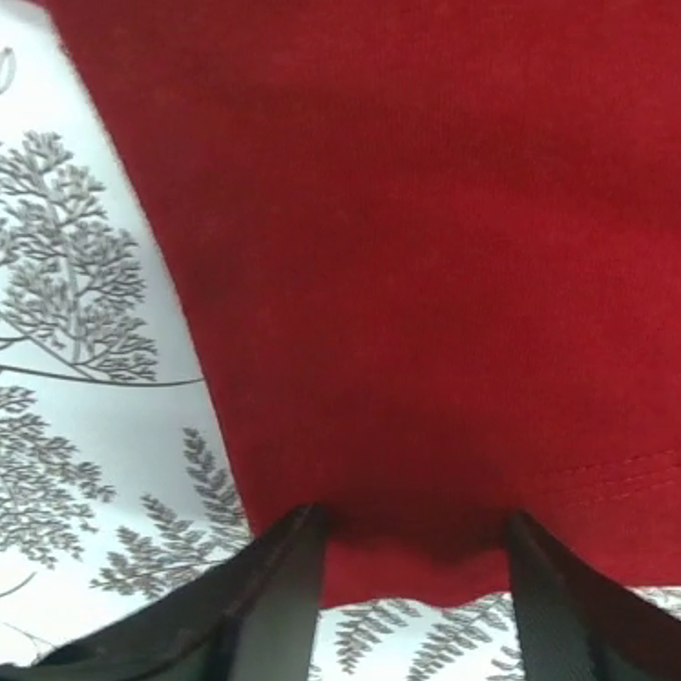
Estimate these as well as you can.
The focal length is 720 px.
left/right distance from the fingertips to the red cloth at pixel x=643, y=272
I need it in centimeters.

Right by 3.9 cm

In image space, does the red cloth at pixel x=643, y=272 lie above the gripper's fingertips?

Yes

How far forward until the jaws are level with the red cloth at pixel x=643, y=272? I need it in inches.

0.6 in

